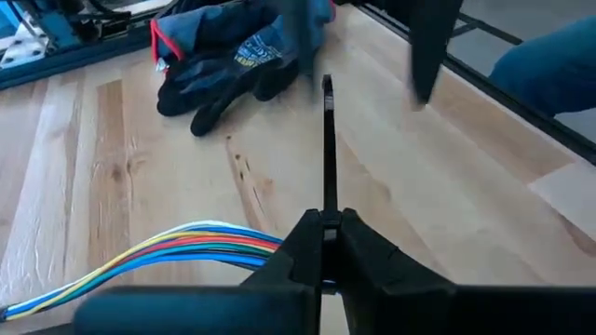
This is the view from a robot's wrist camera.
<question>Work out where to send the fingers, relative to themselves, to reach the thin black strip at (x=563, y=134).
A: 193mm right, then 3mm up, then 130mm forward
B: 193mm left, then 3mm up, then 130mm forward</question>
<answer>A</answer>
